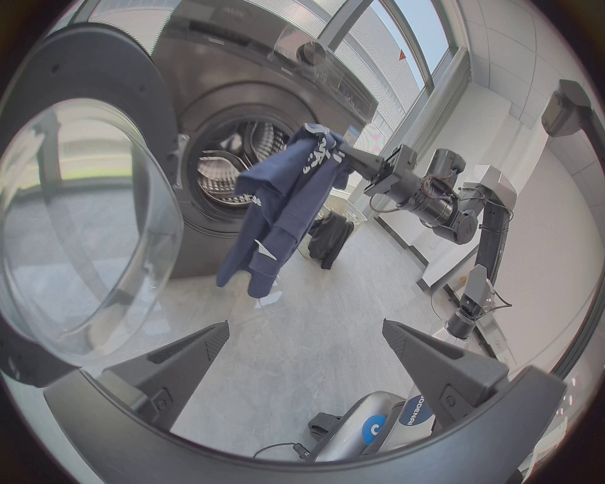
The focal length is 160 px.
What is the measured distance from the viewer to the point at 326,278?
98.1cm

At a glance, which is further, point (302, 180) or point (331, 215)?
point (331, 215)

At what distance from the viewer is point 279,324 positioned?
633mm

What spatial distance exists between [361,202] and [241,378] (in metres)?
2.122

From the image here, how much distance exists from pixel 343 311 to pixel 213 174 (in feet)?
3.043

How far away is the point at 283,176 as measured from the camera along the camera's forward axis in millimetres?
196

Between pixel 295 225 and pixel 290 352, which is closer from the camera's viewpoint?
pixel 295 225

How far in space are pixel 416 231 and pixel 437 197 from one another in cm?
247.0

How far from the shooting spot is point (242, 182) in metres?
0.195

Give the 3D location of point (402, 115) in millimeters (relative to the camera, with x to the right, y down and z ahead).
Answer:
(1230, -1556, 1497)

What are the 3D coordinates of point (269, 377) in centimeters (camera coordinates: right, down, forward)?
(-11.3, 46.9, 45.7)

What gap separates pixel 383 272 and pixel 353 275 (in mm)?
470

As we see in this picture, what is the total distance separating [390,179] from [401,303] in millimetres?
1331

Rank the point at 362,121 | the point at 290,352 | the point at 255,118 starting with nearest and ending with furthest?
the point at 255,118
the point at 362,121
the point at 290,352

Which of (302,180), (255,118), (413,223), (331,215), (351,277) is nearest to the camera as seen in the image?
(302,180)

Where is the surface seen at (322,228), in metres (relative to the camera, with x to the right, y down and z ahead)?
(0.101, -0.067, 0.824)

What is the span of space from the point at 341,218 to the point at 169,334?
0.874m

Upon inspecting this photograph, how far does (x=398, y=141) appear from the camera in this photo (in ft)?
5.416

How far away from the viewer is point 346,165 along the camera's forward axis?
0.233 m

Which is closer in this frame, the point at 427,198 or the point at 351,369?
the point at 427,198

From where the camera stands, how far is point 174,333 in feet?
1.343

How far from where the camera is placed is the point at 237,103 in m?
0.265

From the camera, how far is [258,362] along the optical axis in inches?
18.94
